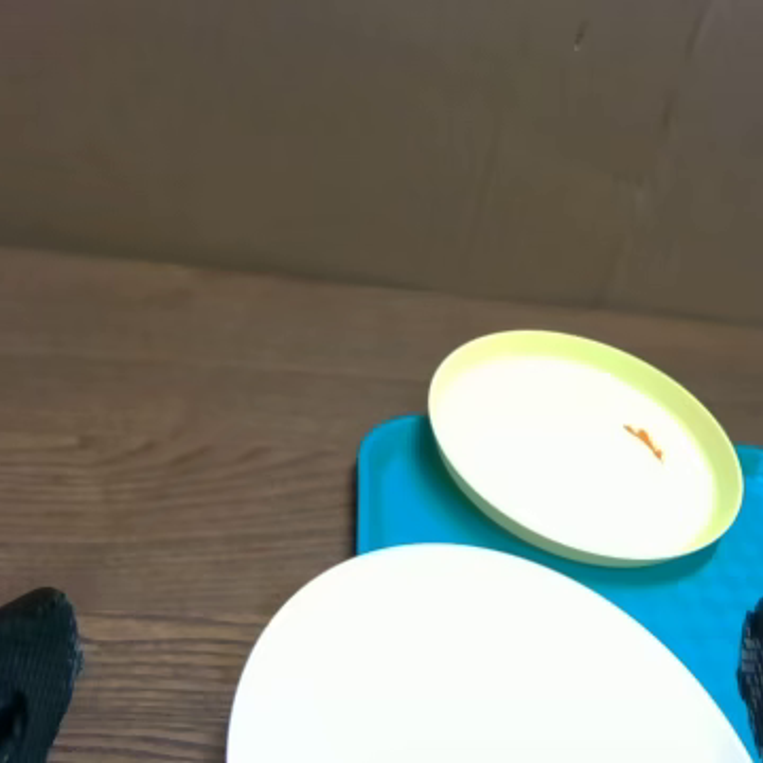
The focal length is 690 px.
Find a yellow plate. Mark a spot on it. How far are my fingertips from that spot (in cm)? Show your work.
Where the fingertips would meet: at (402, 627), depth: about 9.5 cm
Yellow plate: at (588, 454), depth: about 41.3 cm
Ahead = object depth - fingertip depth = 41.3 - 9.5 = 31.8 cm
Right of the fingertips: about 10.8 cm
Down from the fingertips: about 0.9 cm
Straight-line distance = sqrt(ahead^2 + right^2 + down^2) = sqrt(31.8^2 + 10.8^2 + 0.9^2) = 33.6 cm
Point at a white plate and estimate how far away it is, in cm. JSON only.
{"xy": [441, 655], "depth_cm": 27.1}
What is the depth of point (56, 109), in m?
0.515
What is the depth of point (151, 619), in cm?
28.1
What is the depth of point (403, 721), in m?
0.245
